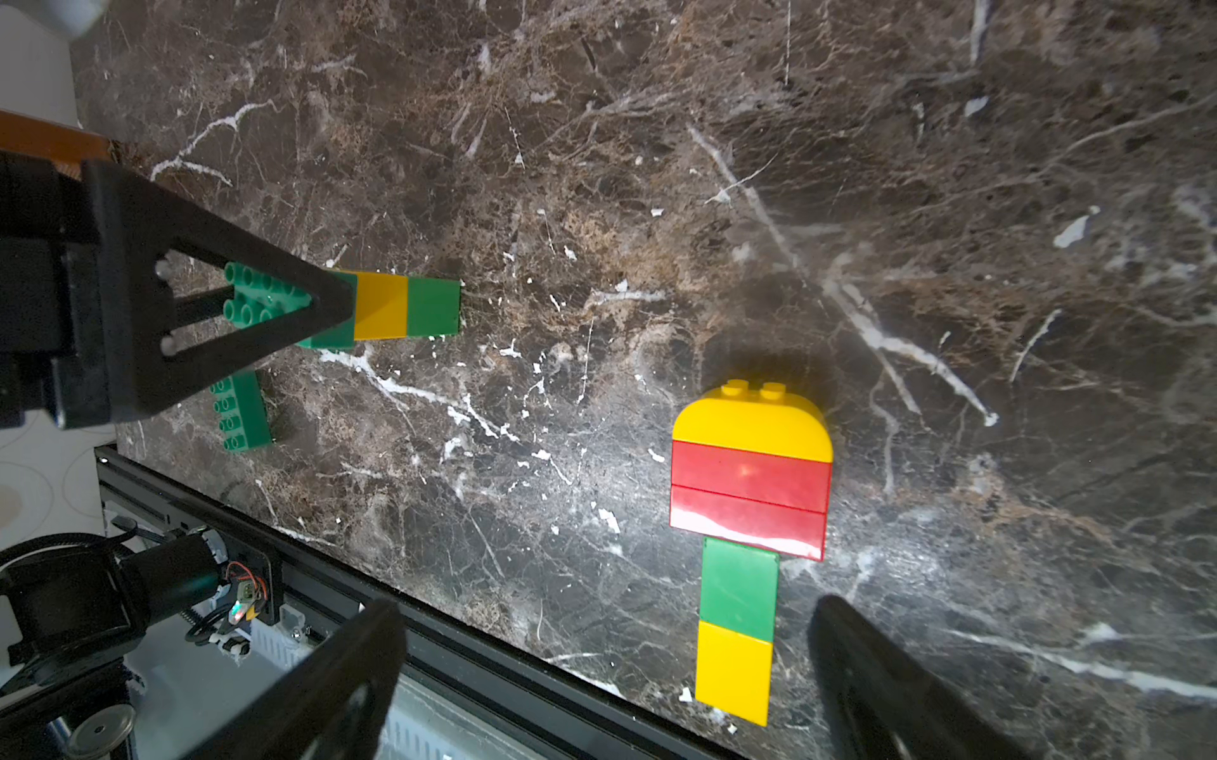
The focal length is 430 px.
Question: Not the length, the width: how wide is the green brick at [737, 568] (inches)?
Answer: 1.2 inches.

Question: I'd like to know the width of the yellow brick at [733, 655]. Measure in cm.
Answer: 3.2 centimetres.

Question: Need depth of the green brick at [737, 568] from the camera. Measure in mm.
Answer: 184 millimetres.

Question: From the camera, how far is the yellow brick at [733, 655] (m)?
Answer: 0.190 metres.

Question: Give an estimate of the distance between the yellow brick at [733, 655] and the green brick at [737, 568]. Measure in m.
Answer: 0.039 metres.

